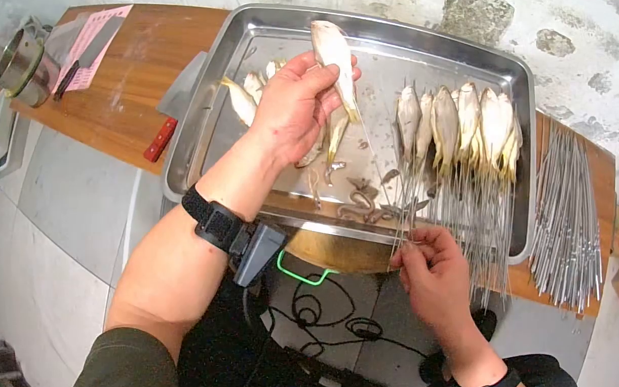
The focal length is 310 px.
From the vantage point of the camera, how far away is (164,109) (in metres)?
0.604

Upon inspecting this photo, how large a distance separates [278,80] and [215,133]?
25.2 cm

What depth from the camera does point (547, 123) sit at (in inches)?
21.61

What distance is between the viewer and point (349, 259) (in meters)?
0.455

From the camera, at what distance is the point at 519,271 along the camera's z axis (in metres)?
0.478

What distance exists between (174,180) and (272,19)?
0.383 meters

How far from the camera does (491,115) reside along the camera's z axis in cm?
41.6

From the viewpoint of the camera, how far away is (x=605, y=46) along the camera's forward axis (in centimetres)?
30.5

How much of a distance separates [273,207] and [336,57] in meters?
0.239

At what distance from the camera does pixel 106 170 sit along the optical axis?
936 millimetres

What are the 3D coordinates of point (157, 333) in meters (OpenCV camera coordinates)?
(-0.144, 0.119, 0.236)

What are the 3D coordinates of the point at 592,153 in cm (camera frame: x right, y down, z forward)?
(68.0, -11.8, 52.4)

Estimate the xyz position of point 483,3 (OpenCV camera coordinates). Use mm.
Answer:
(272, -336, 397)

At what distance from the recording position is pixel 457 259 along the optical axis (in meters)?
0.298

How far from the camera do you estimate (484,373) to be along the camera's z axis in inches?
9.96

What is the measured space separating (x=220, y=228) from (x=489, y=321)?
741 mm
